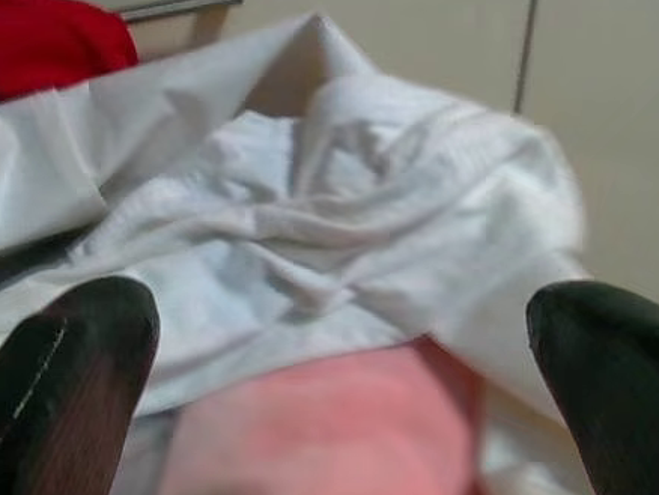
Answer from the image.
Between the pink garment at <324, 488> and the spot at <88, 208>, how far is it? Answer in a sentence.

The real-world distance between the spot at <88, 208> and the pink garment at <324, 488> is approximately 137 millimeters.

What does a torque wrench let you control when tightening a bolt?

how much torque is applied

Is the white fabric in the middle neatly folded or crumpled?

crumpled

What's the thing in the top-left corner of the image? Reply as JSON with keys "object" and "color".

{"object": "cloth", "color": "red"}

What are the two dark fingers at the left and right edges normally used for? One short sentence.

They're used to grip and pick up objects.

